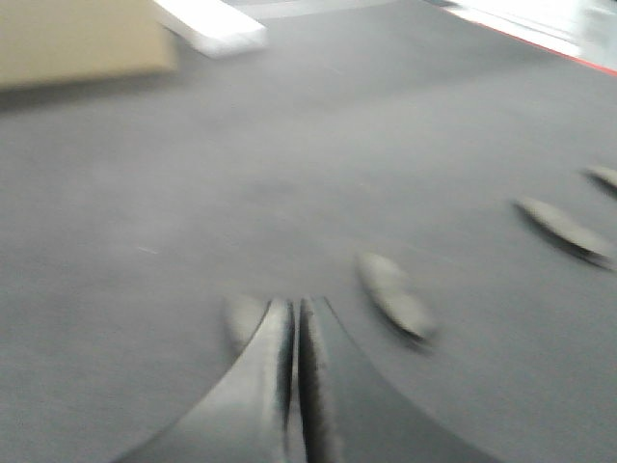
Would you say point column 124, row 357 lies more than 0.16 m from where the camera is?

yes

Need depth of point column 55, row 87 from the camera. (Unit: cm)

88.0 cm from the camera.

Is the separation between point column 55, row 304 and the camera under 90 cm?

yes

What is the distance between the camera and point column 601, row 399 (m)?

About 0.359 m.

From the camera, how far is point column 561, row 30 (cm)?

About 100.6 cm.

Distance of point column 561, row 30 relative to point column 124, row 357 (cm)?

It comes to 105.6 cm.

